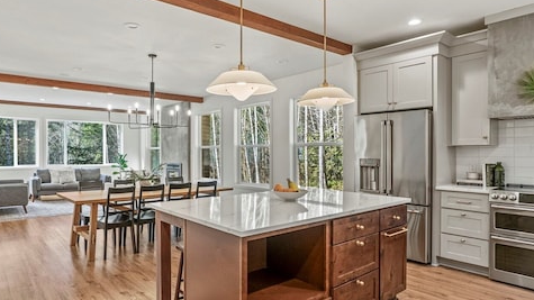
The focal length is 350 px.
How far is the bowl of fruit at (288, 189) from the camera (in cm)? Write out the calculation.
Edges: (275, 183), (298, 199)
Physical span ≈ 21.9 cm
Span in the image = √((298 - 275)² + (199 - 183)²) = 28 px
Depth = focal length · physical span / span in the image = 350 · 21.9 / 28 = 273.7 cm
